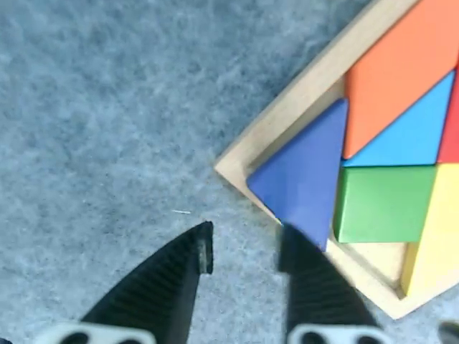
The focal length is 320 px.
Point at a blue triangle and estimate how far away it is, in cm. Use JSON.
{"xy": [295, 183], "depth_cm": 12.7}
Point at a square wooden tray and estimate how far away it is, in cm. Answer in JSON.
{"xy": [371, 265], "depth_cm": 15.4}
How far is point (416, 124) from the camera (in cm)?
11.7
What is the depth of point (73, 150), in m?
0.14
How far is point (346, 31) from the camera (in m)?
0.11
